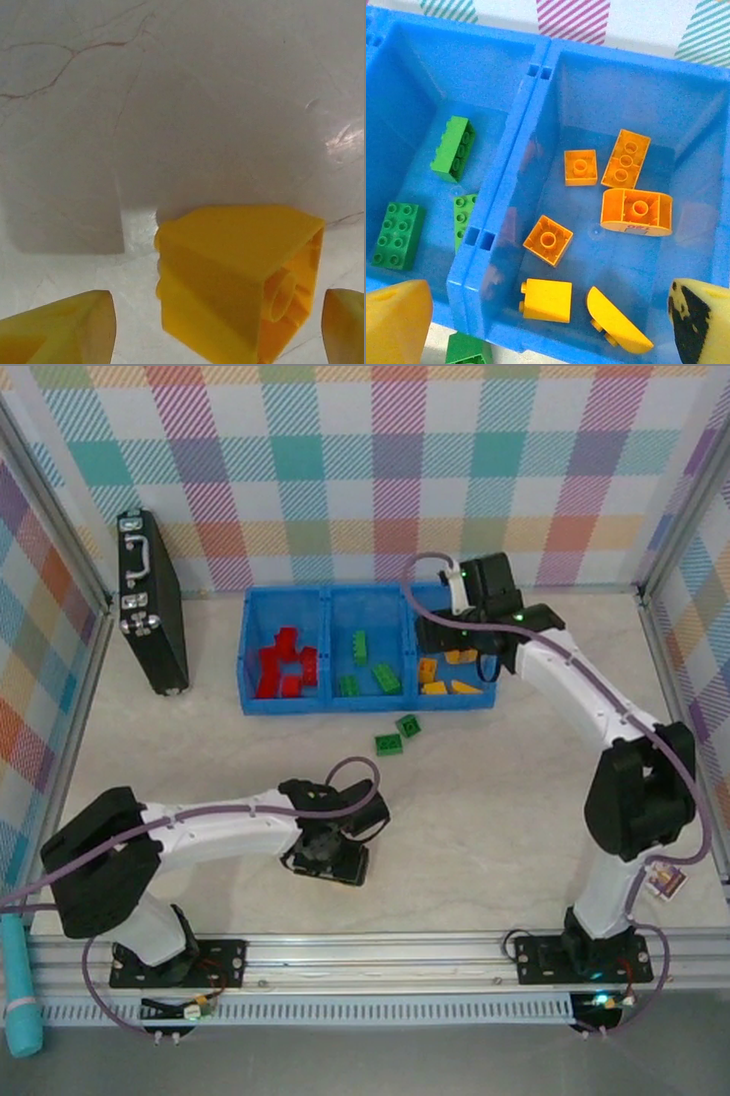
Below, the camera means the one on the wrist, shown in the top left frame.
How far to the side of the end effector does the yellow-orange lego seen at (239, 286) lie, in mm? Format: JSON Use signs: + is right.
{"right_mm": 4}
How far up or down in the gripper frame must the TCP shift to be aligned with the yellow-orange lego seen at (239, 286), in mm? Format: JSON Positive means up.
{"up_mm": 15}
